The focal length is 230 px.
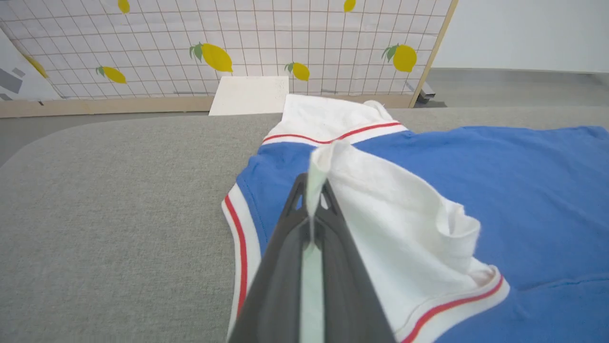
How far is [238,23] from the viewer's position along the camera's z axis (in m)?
0.633

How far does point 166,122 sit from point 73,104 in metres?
0.817

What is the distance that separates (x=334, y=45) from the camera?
2.285ft

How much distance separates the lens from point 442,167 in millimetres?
232

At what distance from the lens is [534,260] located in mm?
170

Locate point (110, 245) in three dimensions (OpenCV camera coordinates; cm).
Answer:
(-15.3, 6.6, 17.8)

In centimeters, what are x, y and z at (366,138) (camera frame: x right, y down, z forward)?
(6.7, -2.5, 24.8)

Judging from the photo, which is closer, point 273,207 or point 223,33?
point 273,207

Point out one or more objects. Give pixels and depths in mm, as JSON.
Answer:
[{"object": "white box", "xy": [250, 95], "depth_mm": 692}, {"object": "collar", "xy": [240, 247], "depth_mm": 175}]

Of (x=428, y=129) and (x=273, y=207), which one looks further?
(x=428, y=129)

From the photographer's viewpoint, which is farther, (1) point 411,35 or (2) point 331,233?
(1) point 411,35

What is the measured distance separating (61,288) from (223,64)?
693 millimetres

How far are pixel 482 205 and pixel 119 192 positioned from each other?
13.08 inches

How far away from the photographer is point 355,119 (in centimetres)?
26.8

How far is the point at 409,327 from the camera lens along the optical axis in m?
0.132

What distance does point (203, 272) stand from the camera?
0.542ft

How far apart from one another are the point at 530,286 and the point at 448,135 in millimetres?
156

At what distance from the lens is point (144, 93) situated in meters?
0.774
